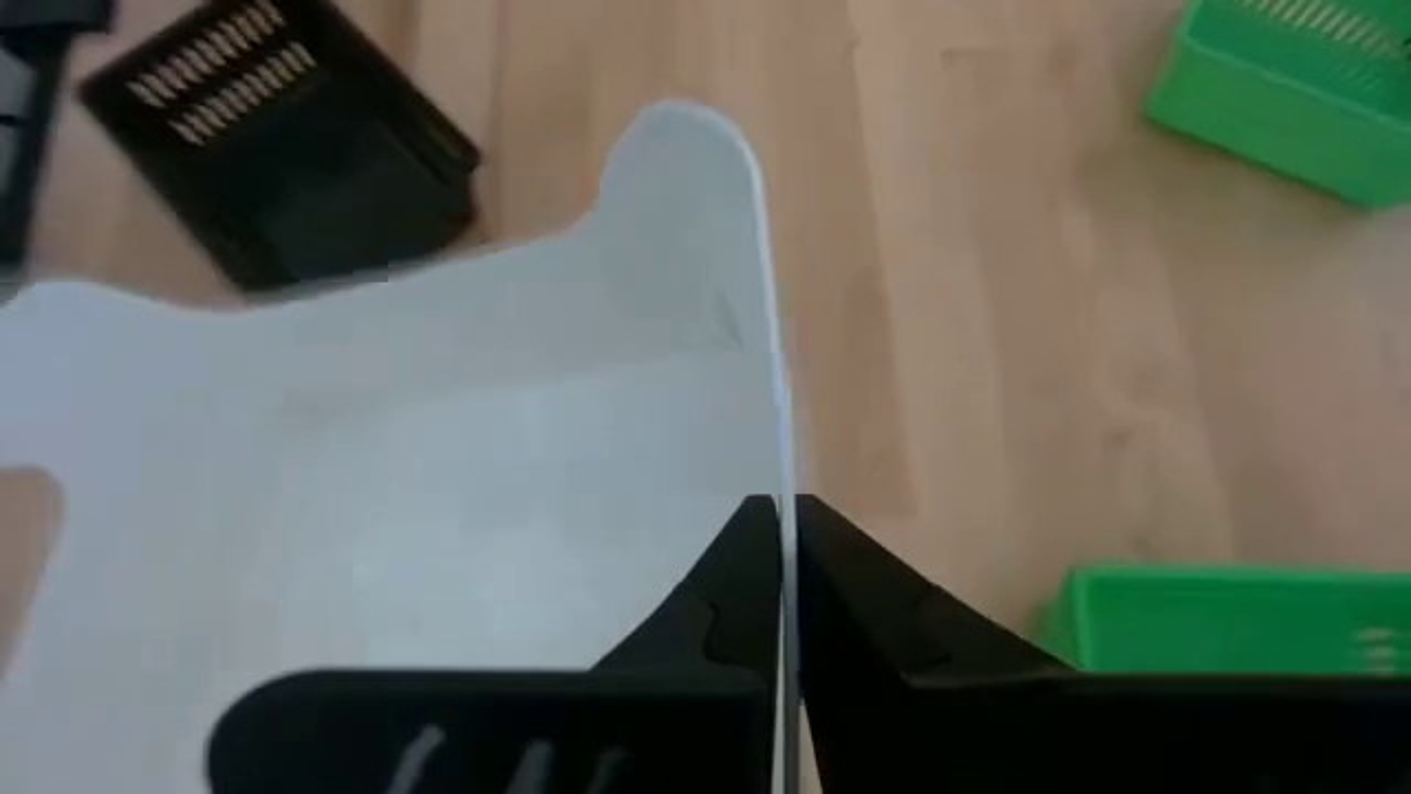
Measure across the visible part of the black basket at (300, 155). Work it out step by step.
True size ≈ 10.9 cm
Opposite edges: (191, 227), (387, 63)
Apparent size = sqrt((387 - 191)^2 + (227 - 63)^2) = 256 px
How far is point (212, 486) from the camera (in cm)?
17.6
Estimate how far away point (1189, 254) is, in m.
0.342
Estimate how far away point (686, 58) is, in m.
0.374
